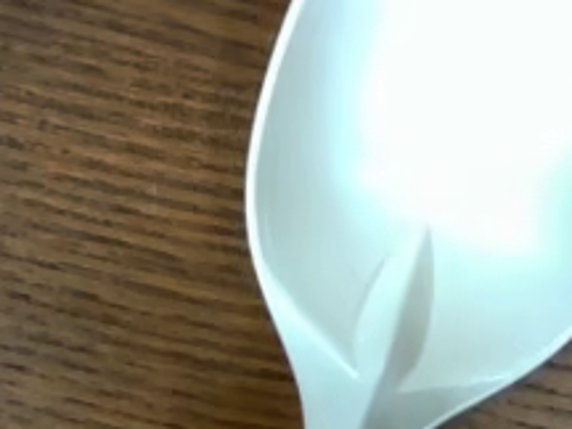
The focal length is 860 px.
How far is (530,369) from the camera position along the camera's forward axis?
9.5cm

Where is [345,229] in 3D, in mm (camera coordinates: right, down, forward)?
(6, 2, 86)

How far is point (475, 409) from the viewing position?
96 mm

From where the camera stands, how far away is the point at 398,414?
88mm

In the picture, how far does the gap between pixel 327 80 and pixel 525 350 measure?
0.03 meters

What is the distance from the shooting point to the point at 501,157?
8.4cm

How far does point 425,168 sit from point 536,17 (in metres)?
0.02

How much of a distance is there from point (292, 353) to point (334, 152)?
21 millimetres

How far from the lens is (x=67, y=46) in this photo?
91mm

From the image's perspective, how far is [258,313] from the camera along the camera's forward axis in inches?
3.71

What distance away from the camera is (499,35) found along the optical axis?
0.08m

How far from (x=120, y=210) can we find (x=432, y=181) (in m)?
0.03

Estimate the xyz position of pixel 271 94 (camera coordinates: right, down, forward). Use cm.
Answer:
(-0.1, -1.2, 8.4)

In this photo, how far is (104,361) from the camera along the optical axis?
9.5 cm

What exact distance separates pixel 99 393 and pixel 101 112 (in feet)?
0.10

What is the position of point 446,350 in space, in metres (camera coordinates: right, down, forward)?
(0.016, 0.014, 0.088)

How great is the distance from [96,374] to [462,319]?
0.04m

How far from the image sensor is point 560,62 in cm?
8.2
